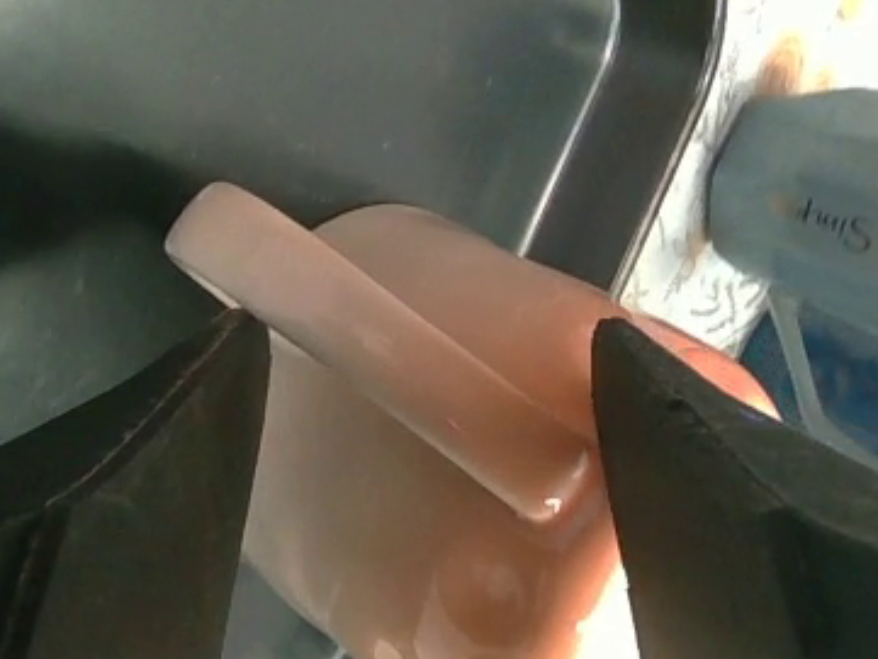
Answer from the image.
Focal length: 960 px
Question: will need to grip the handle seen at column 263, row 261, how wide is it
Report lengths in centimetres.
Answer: ~1.4 cm.

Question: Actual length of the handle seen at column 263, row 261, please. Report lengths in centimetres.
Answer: ~7.1 cm.

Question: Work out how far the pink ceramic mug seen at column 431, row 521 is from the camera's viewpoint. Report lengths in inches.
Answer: ~5.7 in.

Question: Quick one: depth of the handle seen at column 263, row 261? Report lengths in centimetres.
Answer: ~14.3 cm.

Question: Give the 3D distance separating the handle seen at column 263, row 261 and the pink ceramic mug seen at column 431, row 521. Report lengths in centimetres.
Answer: ~4.7 cm.

